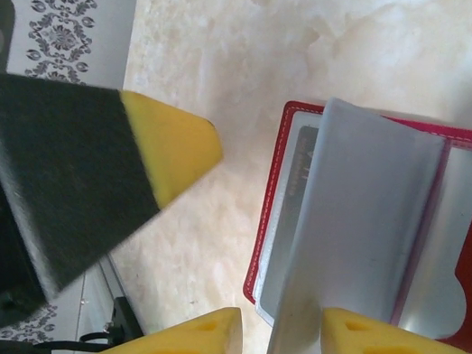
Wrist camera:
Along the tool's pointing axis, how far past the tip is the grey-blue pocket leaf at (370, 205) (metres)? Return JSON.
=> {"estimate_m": 0.019}
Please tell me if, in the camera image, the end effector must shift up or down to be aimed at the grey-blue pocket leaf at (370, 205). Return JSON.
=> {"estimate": "up"}
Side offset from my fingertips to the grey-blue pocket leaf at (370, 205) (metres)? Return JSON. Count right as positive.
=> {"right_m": 0.025}
